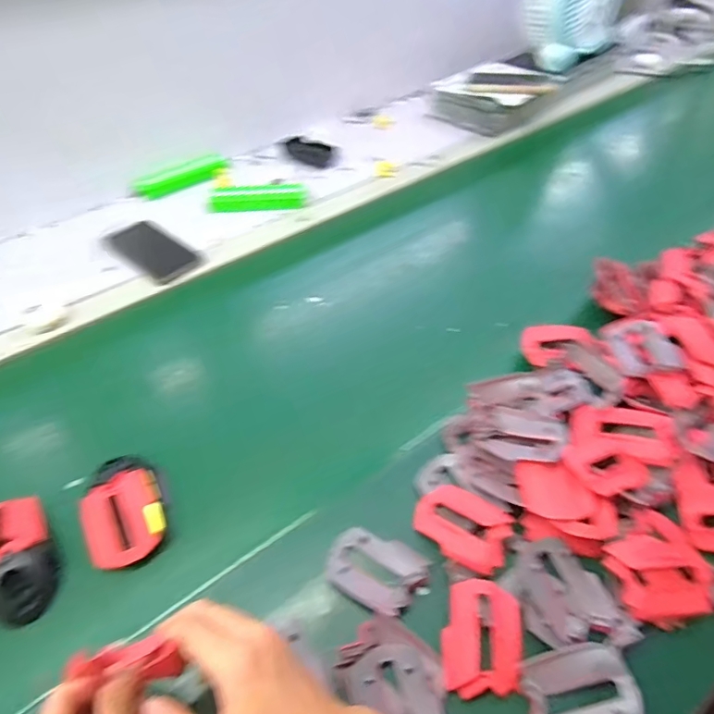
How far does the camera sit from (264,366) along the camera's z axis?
3.628ft

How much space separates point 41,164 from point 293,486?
2.597 feet

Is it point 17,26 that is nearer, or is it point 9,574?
point 9,574

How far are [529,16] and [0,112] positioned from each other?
3.190 feet

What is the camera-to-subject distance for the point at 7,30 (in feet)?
2.864

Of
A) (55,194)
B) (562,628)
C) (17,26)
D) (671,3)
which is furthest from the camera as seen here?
(671,3)

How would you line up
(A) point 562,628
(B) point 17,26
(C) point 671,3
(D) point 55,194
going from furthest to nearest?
(C) point 671,3 > (D) point 55,194 > (B) point 17,26 > (A) point 562,628

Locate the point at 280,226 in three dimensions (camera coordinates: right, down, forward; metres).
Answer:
(-0.115, -0.198, 0.789)

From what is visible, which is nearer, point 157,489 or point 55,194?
point 157,489

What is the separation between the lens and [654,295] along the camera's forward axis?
0.618 metres

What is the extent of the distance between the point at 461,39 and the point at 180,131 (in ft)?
2.049

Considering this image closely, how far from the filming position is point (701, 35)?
4.117 feet

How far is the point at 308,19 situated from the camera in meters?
1.094

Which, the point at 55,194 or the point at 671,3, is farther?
the point at 671,3

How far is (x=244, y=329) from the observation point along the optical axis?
106.7 centimetres

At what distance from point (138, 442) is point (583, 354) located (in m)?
0.764

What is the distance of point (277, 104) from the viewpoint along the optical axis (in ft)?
3.875

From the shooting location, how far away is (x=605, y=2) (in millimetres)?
978

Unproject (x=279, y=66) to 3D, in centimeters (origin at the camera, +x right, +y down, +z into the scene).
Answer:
(-16.8, -63.3, 113.6)

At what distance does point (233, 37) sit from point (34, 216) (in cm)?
54.2

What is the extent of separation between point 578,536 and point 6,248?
0.832 metres

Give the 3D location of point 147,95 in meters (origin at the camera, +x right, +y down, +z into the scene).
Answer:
(-0.431, -0.537, 1.073)

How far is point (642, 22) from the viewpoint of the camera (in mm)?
1171
